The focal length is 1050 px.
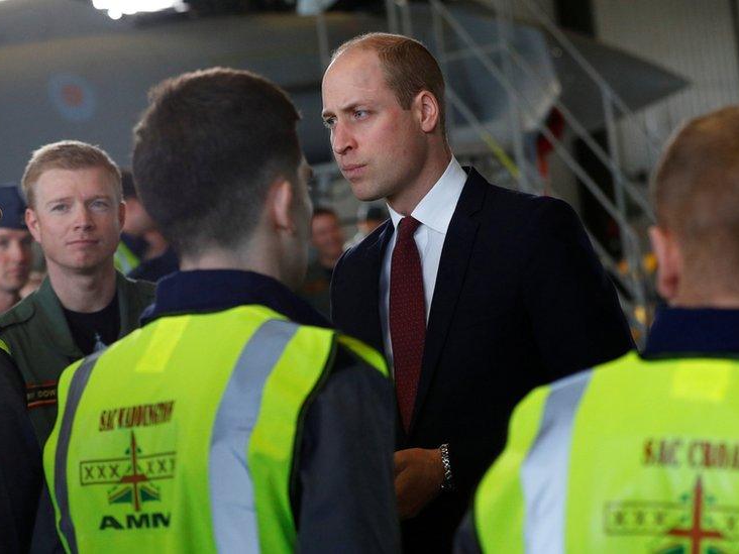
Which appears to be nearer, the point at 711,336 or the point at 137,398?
the point at 711,336

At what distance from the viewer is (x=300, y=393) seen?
1512 mm

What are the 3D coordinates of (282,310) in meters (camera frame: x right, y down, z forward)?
(-0.14, 0.05, 1.66)

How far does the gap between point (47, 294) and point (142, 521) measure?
5.50 feet

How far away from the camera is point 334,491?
148 centimetres

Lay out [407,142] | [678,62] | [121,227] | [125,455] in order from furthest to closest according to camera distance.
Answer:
1. [678,62]
2. [121,227]
3. [407,142]
4. [125,455]

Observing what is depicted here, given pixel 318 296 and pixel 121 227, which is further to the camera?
pixel 318 296

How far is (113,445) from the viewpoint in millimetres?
1604

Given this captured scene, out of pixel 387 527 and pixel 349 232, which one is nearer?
pixel 387 527

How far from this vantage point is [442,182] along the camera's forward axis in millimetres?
2519

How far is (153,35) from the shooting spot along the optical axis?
7.53m

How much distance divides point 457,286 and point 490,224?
0.17 metres

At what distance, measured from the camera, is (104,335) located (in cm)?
316

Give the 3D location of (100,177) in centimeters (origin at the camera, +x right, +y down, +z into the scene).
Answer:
(-82, -31, 318)

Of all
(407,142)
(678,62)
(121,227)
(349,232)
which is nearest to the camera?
(407,142)

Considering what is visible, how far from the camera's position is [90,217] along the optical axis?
3.10 meters

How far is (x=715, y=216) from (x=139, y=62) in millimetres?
6477

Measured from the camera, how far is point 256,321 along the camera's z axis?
159cm

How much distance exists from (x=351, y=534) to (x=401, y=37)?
4.85 ft

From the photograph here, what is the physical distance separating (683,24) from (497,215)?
19.2 metres

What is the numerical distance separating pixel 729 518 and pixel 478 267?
115cm

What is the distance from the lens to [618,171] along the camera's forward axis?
8.25m

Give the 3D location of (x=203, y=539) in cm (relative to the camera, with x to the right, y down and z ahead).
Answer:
(-25, 39, 155)
